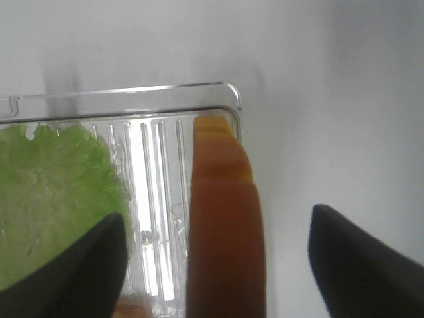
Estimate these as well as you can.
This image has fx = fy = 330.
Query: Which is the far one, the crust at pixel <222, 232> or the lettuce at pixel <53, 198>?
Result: the lettuce
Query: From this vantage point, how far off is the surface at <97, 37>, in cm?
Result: 20.3 cm
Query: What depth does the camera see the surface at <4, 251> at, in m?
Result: 0.173 m
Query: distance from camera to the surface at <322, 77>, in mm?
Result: 205 mm
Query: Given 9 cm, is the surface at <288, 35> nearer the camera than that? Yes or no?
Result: no
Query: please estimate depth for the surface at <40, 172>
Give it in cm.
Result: 19.0 cm
